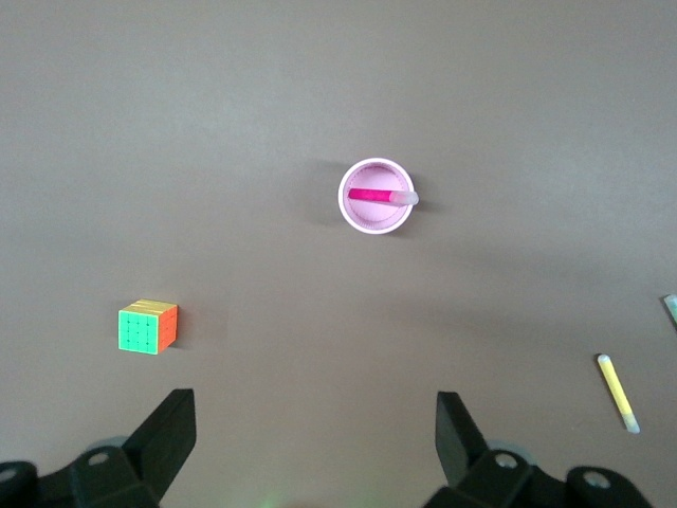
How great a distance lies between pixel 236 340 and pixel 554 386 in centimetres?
49.5

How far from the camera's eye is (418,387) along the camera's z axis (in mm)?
635

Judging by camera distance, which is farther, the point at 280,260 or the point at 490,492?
the point at 280,260

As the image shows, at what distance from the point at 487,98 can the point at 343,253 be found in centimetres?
28.9

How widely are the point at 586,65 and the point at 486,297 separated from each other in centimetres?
33.7

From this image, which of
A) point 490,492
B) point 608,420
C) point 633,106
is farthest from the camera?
point 608,420

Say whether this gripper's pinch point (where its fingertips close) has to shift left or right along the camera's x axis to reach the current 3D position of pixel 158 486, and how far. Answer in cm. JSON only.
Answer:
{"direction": "left", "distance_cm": 4.4}

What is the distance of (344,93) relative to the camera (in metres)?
0.56

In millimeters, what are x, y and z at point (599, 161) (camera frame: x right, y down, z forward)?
(351, -132, 553)

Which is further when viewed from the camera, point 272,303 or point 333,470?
point 333,470

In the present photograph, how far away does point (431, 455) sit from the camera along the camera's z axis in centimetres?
65.6

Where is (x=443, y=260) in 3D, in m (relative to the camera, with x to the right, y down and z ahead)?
(0.149, 0.003, 0.596)

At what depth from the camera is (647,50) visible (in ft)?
1.72

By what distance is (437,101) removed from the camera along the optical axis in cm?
55.6

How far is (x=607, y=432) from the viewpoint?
0.62m

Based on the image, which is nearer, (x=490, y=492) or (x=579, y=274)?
(x=490, y=492)

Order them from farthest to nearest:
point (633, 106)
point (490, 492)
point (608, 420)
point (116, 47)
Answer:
point (608, 420)
point (116, 47)
point (633, 106)
point (490, 492)

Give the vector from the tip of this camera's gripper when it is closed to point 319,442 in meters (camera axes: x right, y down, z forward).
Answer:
(-0.025, 0.239, 0.503)

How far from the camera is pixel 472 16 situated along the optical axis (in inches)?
20.97

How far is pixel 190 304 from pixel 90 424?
293 mm

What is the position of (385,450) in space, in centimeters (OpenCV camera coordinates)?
(7.1, 31.0, 66.0)

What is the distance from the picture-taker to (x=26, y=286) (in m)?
0.65

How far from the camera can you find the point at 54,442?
70.6 centimetres

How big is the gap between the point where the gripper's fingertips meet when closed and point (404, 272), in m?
0.45

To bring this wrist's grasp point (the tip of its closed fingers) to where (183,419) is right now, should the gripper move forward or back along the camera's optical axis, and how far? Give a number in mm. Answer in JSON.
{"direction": "back", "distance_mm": 24}

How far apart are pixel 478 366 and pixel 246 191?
0.44m

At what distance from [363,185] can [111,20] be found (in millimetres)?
420
